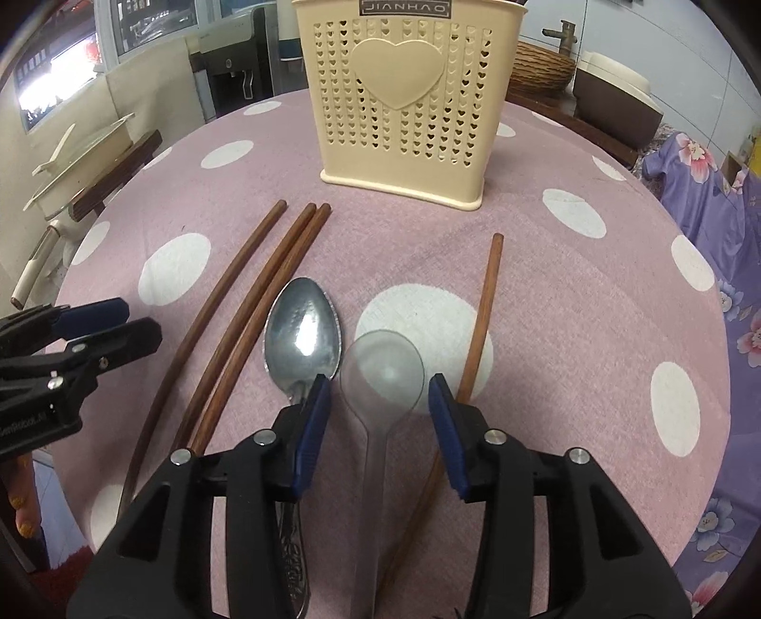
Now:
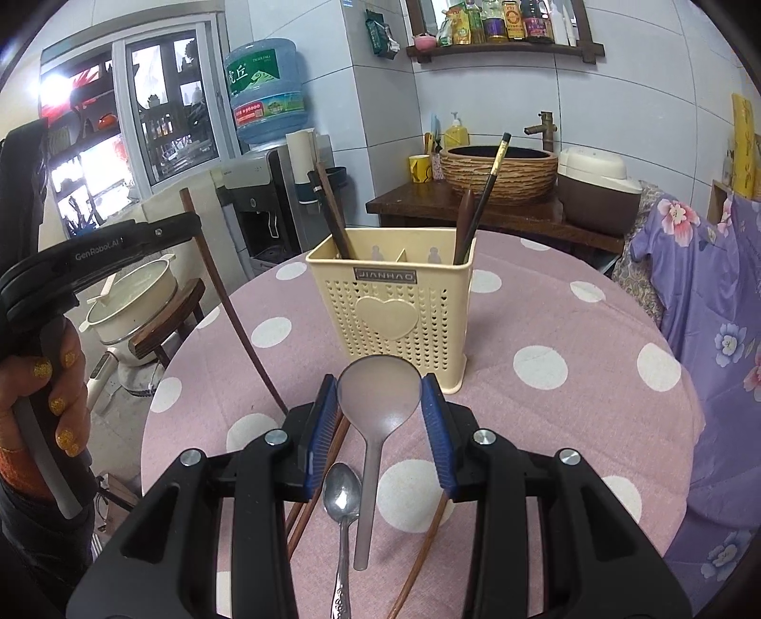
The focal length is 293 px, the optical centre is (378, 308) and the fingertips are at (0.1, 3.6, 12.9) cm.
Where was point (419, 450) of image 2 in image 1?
[427, 273]
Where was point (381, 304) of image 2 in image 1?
[391, 49]
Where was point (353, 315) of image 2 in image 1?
[344, 73]
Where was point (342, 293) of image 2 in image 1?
[335, 38]
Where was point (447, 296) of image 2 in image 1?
[492, 41]
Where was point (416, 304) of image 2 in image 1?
[444, 49]
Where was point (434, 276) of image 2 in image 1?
[476, 10]
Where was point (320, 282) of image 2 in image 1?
[306, 29]
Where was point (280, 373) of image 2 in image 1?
[229, 186]
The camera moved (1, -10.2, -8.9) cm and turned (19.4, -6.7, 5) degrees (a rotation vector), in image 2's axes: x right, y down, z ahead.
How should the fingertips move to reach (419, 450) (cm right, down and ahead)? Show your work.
Same point in image 1: (427, 273)
Lens distortion: too large to triangulate
Depth by eye ≈ 25.1 cm
Right of the camera ≈ 3.8 cm
Down from the camera ≈ 13.4 cm
From the fingertips = (right, down, depth) - fingertips = (3.8, 13.4, 25.1) - (0.1, 3.6, 12.9) = (3.7, 9.8, 12.2) cm
Between the fingers? no
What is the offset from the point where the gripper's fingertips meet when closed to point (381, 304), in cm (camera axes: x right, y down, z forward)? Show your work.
Same point in image 1: (391, 49)
Lens distortion: too large to triangulate
Depth by eye ≈ 25.3 cm
Right of the camera = (x - centre x) × depth / focal length = (381 - 378) × 25.3 / 293 = 0.3 cm
Down from the camera = (y - centre y) × depth / focal length = (304 - 308) × 25.3 / 293 = -0.3 cm
From the fingertips = (right, down, depth) - fingertips = (0.3, -0.3, 25.3) - (0.1, 3.6, 12.9) = (0.2, -3.9, 12.4) cm
Between the fingers? no
